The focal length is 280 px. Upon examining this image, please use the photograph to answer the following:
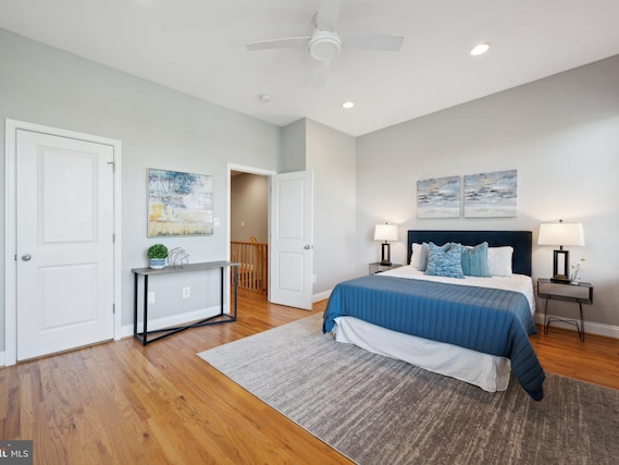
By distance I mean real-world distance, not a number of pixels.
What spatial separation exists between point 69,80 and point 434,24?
11.5 ft

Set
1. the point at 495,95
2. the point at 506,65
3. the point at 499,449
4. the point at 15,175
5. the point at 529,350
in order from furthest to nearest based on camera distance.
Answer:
the point at 495,95 → the point at 506,65 → the point at 15,175 → the point at 529,350 → the point at 499,449

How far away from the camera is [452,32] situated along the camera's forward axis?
251 cm

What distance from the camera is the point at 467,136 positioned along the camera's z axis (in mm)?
4067

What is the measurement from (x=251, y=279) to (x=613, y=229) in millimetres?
5296

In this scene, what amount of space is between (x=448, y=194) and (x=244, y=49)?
3366mm

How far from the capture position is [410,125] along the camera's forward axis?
183 inches

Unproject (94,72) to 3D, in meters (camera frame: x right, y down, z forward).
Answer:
(-2.26, -1.68, 2.87)

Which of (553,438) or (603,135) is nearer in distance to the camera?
(553,438)

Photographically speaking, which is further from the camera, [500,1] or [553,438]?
[500,1]

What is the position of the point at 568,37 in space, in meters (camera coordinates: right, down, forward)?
(2.48, -1.87, 2.69)

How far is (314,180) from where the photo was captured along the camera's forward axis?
15.1ft

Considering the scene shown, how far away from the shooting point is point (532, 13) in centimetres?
234

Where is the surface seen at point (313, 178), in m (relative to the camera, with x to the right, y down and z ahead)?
(0.06, -0.87, 4.43)

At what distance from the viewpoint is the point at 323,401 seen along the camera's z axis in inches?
78.2

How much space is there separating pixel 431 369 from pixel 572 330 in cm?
224

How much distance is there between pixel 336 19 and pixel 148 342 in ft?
11.4

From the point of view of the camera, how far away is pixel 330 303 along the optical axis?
294cm

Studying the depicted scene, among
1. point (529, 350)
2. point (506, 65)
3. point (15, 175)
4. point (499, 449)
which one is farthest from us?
point (506, 65)

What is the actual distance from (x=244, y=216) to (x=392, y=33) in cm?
578

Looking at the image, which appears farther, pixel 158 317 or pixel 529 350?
pixel 158 317

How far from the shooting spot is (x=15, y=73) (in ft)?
8.06

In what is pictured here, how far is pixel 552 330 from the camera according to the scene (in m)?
3.37
